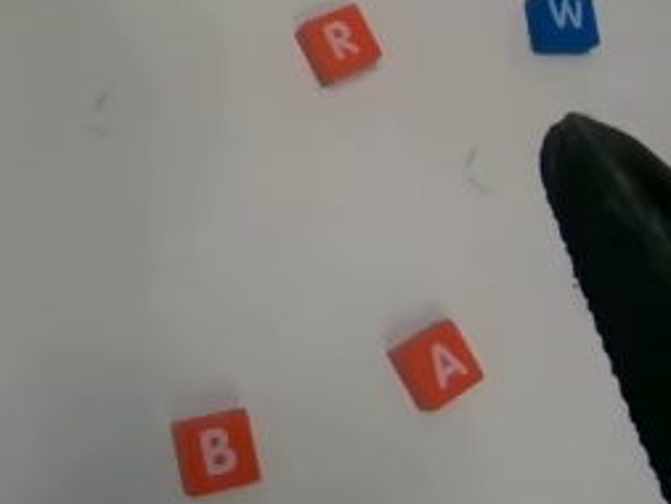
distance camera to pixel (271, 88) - 40.5 cm.
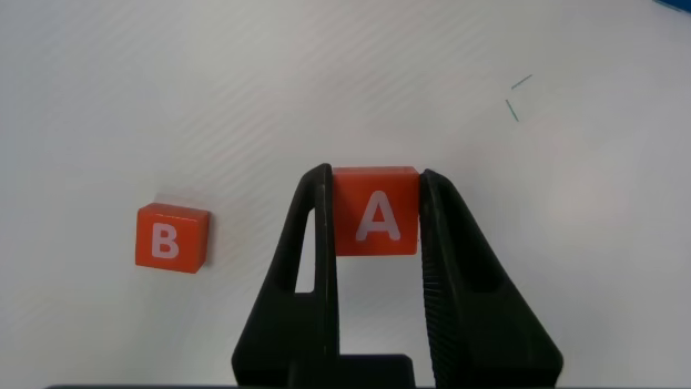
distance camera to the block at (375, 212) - 12.1 cm.
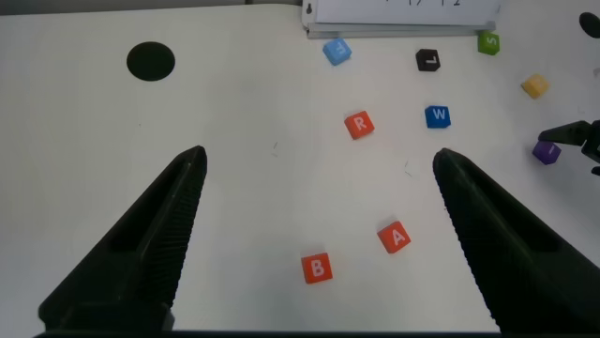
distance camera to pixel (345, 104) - 42.9 cm.
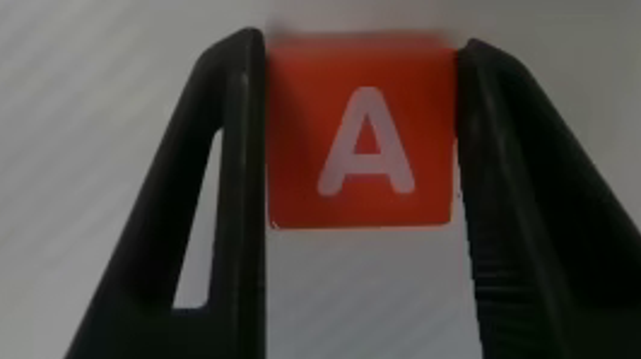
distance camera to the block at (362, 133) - 12.2 cm.
